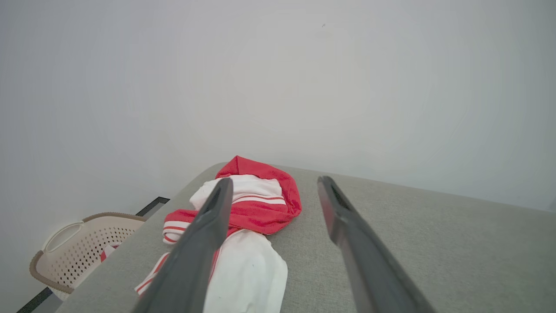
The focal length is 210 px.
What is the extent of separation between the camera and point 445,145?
0.59 meters

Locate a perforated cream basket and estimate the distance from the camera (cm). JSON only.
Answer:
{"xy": [82, 247], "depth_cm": 60.4}

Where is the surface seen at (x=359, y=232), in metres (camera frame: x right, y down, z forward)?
(0.027, 0.027, 0.070)

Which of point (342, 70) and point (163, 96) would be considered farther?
point (163, 96)

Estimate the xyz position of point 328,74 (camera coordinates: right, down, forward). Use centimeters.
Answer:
(13.7, -20.6, 57.1)

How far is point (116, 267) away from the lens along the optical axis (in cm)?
27.4

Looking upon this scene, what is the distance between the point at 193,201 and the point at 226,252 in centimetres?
9.7

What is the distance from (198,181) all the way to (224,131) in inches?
10.36

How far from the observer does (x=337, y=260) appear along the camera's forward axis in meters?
0.28

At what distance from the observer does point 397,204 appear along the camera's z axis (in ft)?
1.30

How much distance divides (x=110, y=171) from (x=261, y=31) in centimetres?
65.3

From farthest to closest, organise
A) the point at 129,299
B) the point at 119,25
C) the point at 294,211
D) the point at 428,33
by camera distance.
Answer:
1. the point at 119,25
2. the point at 428,33
3. the point at 294,211
4. the point at 129,299

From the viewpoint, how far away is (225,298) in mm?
221

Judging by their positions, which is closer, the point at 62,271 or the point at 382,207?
the point at 382,207

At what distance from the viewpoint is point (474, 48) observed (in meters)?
0.48

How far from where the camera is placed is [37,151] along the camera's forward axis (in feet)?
1.59

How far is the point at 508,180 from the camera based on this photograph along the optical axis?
1.928ft

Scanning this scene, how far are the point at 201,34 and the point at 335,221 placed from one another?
2.181 ft
